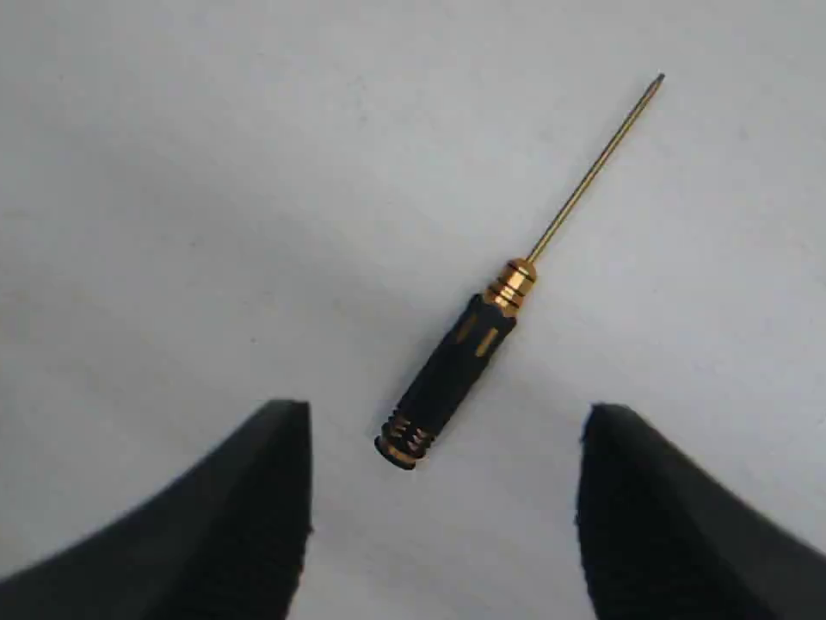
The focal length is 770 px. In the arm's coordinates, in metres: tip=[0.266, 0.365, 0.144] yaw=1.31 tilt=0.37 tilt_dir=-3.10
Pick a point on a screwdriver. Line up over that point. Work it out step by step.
Screwdriver: at (455, 370)
Going straight down, the gripper lands at: (486, 356)
Offset right in the picture ≈ -0.011 m
Offset up in the picture ≈ -0.006 m
Picture right, in the arm's axes = (cos(yaw), sin(yaw)) = (cos(1.31), sin(1.31)) = (0.258, 0.966)
Picture up, in the arm's axes = (-sin(yaw), cos(yaw)) = (-0.966, 0.258)
Move = offset right × picture right + offset up × picture up = -0.011 × (0.258, 0.966) + (-0.006) × (-0.966, 0.258) = (0.003, -0.012) m
New position = tip + move = (0.266, 0.365) + (0.003, -0.012) = (0.269, 0.353) m
Distance to move = √(0.003² + (-0.012)²) = 0.012 m
Lined up before moving (within 0.02 m)? 0.012 < 0.02, so yes
